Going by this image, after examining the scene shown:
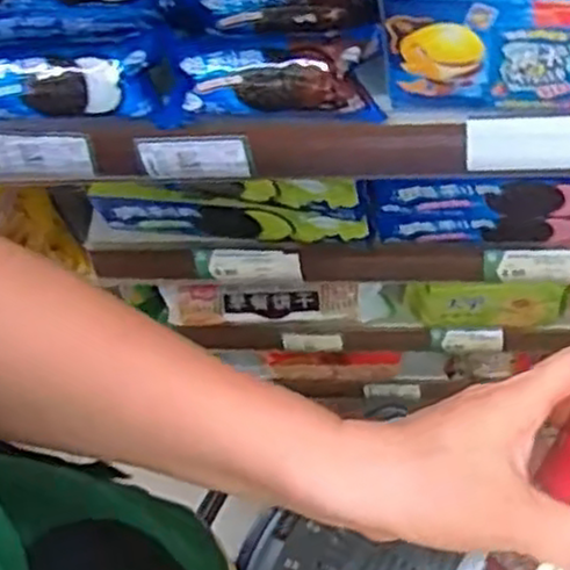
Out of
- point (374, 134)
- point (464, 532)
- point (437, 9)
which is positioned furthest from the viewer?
point (374, 134)

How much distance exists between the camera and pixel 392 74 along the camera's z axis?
418 mm

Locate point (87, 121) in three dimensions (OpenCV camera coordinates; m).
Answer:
(-0.106, -0.090, 0.460)

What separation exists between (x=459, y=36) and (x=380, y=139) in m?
0.085

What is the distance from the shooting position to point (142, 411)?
35.8 cm

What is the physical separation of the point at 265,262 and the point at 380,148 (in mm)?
218

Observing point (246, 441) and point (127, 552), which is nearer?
point (246, 441)

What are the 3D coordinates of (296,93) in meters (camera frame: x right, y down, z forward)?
(0.006, -0.100, 0.425)

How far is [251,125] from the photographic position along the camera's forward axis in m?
0.450

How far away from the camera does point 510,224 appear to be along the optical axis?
1.893ft

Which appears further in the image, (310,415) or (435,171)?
(435,171)

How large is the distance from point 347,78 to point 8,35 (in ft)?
0.621

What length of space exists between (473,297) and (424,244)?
14.4 cm

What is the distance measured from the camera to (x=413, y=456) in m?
0.325

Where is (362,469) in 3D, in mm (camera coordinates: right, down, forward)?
(31, 71, 330)

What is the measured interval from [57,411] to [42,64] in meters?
0.183

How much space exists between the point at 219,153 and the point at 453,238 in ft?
0.714

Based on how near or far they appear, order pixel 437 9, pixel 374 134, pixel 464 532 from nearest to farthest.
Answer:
1. pixel 464 532
2. pixel 437 9
3. pixel 374 134

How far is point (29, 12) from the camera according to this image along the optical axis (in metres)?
0.460

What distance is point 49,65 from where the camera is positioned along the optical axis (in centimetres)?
44.3

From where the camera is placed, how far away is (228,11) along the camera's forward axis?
44.5 cm

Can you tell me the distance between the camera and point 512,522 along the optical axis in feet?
1.036
